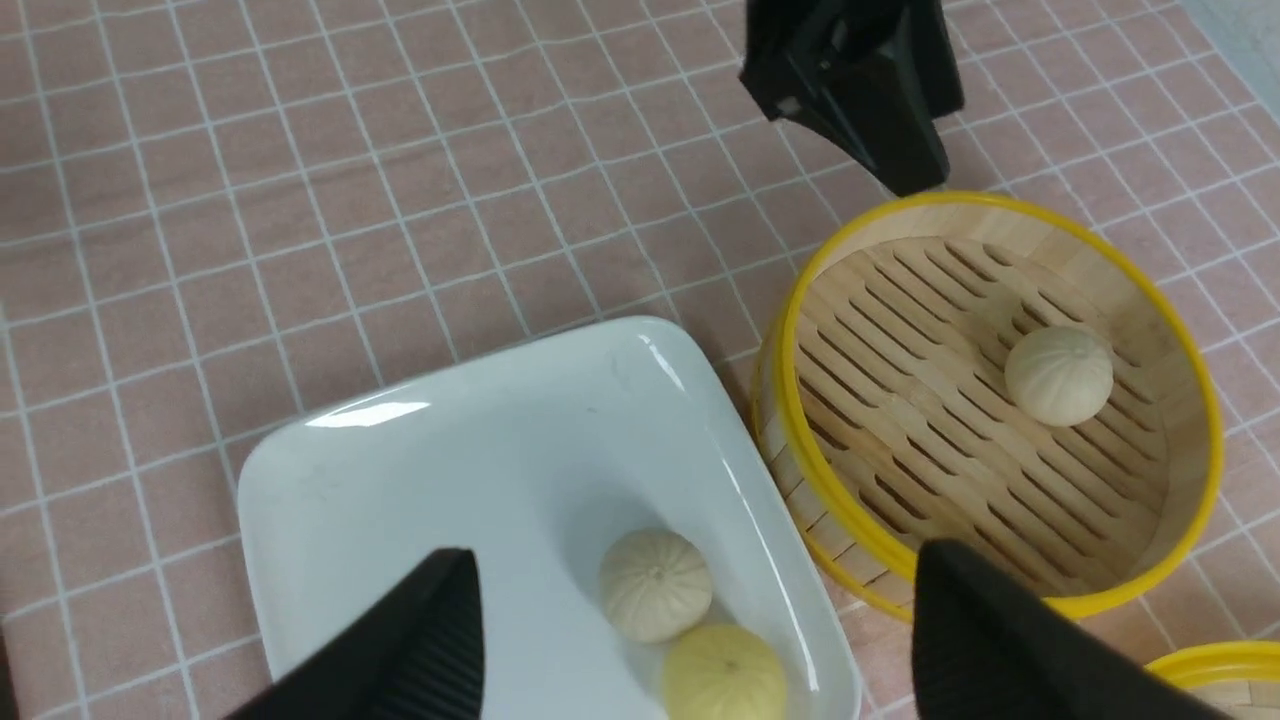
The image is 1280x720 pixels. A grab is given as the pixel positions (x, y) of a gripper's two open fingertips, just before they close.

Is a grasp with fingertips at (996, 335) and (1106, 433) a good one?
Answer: Yes

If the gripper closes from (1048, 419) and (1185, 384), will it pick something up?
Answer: No

